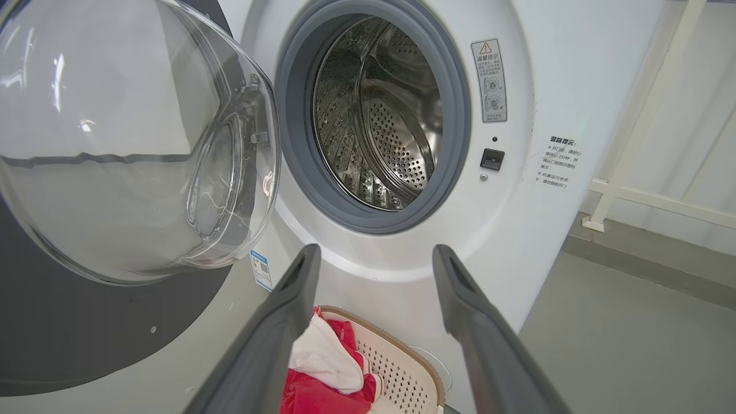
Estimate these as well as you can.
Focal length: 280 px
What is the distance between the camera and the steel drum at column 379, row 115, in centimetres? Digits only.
80.2

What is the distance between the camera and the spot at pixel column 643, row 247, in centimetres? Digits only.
96.9

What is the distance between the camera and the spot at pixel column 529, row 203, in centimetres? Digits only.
30.4

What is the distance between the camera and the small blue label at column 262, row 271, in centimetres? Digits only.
73.4

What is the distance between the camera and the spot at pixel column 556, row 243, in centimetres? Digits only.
30.6

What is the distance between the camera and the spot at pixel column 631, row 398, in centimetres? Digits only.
56.9

